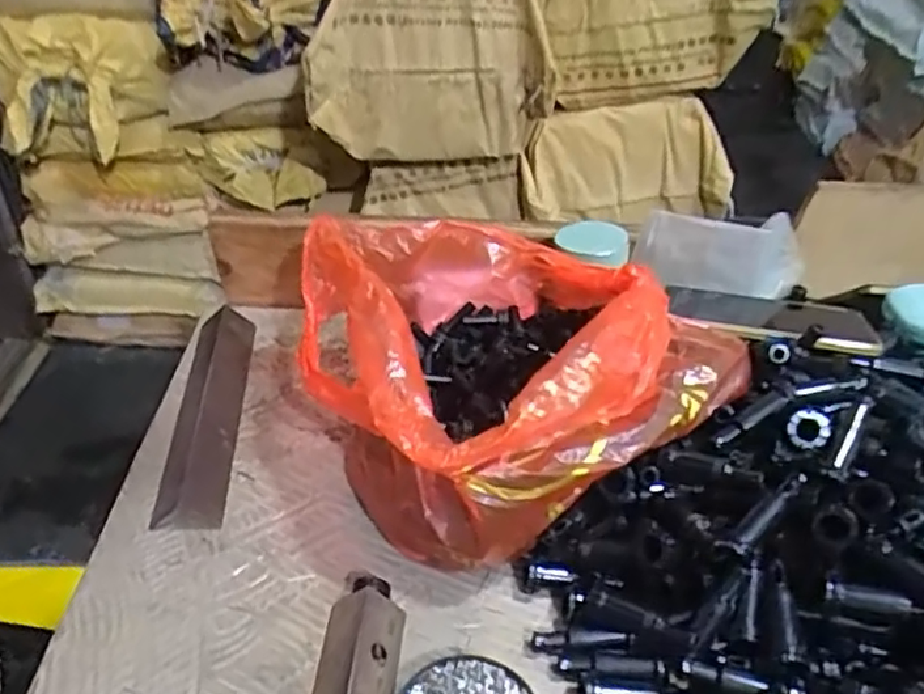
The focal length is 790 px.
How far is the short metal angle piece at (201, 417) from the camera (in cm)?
63.3
